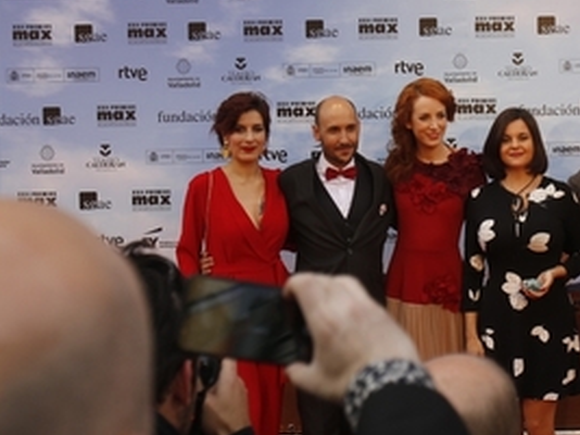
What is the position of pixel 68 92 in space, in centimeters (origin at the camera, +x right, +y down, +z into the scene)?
(-95, -55, 480)

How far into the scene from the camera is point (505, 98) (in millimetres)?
4512

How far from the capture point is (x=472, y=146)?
4559 mm

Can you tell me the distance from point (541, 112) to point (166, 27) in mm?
1672

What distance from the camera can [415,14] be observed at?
452cm

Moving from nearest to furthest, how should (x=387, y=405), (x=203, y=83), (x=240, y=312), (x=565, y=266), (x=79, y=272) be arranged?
(x=79, y=272) < (x=387, y=405) < (x=240, y=312) < (x=565, y=266) < (x=203, y=83)

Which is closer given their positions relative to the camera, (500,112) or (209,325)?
(209,325)

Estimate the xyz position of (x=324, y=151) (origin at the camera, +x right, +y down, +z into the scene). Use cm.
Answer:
(14, -27, 431)

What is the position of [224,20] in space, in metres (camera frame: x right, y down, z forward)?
(-0.28, -0.85, 4.67)

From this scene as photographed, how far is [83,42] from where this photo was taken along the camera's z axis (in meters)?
4.77

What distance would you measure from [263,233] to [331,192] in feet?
1.02

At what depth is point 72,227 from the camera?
652 millimetres

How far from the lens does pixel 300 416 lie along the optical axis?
4.38 metres

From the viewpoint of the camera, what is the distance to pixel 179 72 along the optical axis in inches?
186

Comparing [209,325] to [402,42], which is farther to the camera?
[402,42]

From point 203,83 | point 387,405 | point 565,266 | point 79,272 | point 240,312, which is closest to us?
point 79,272

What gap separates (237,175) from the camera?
4.41 meters

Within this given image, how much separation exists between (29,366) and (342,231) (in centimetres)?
367

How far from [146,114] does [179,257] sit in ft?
2.38

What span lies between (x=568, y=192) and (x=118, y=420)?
12.0 ft

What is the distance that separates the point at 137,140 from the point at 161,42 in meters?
0.44

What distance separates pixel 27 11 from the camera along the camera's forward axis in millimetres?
4772

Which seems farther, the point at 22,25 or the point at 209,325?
the point at 22,25
